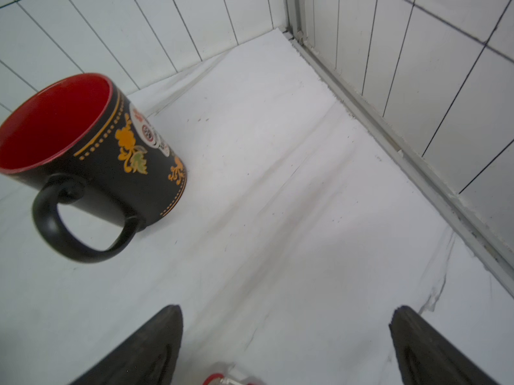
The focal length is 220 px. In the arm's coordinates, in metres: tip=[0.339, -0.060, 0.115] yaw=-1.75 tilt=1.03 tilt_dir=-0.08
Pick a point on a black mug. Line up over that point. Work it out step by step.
Black mug: at (75, 144)
Where the gripper would land: (306, 326)
Gap right in the picture ~ -0.151 m
Gap up in the picture ~ 0.101 m
Picture right, in the arm's axes = (cos(yaw), sin(yaw)) = (cos(-1.75), sin(-1.75)) = (-0.178, -0.984)
Picture up, in the arm's axes = (-sin(yaw), cos(yaw)) = (0.984, -0.178)
Move = gap right * picture right + gap up * picture up = -0.151 * (-0.178, -0.984) + 0.101 * (0.984, -0.178) = (0.126, 0.131) m
Goal = tip + move = (0.339, -0.060) + (0.126, 0.131) = (0.465, 0.071) m
Length of the move = sqrt(0.126**2 + 0.131**2) = 0.182 m
Lined up already (within 0.02 m)? 0.182 >= 0.02, so no
